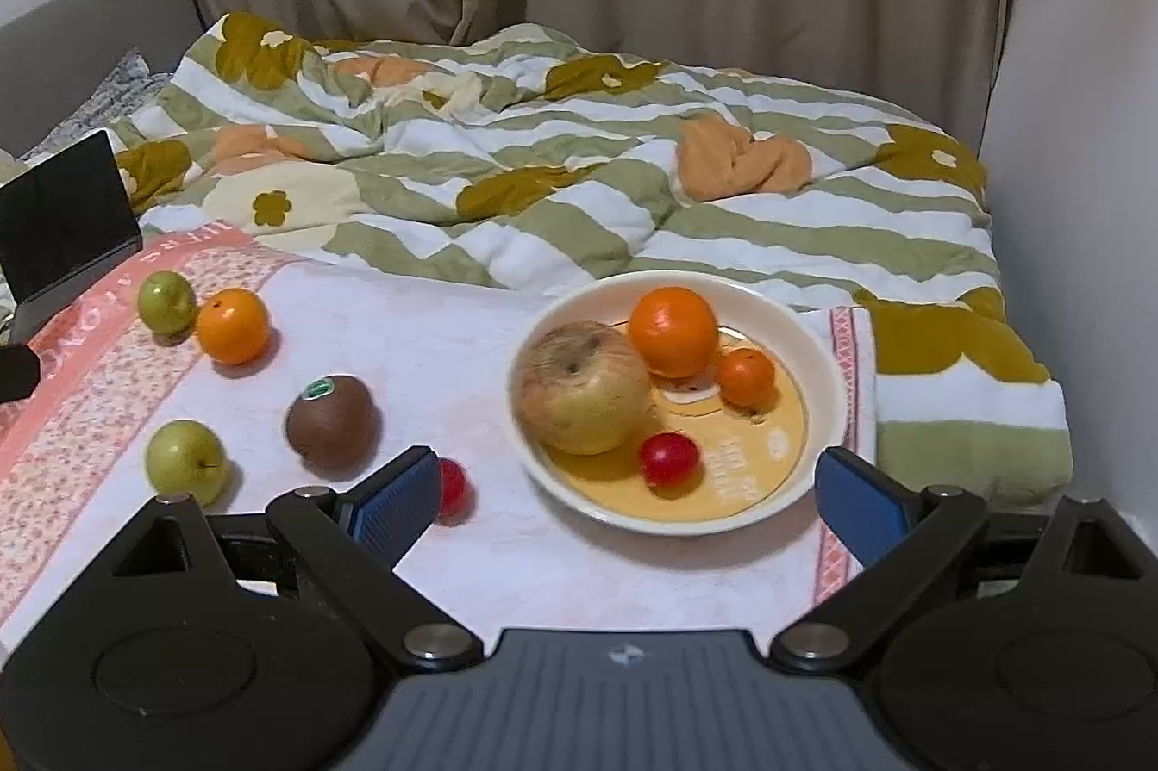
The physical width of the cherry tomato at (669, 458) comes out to 0.033 m.
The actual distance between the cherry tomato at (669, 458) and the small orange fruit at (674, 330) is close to 0.085 m.
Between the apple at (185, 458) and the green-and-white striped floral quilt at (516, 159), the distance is 0.782 m.
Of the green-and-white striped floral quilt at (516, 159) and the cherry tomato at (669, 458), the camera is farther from the green-and-white striped floral quilt.
